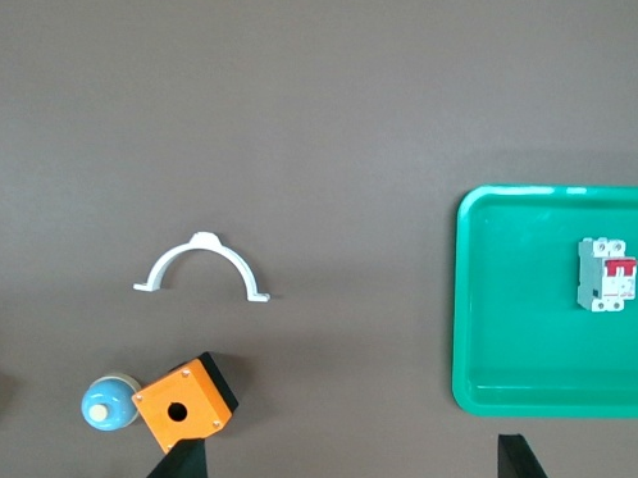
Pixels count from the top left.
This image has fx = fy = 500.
Aligning the TCP with the large white curved plastic clip at (209, 242) requires a shift to the left.
The fingertips would draw even with the large white curved plastic clip at (209, 242) after a forward move of 40.4 cm.
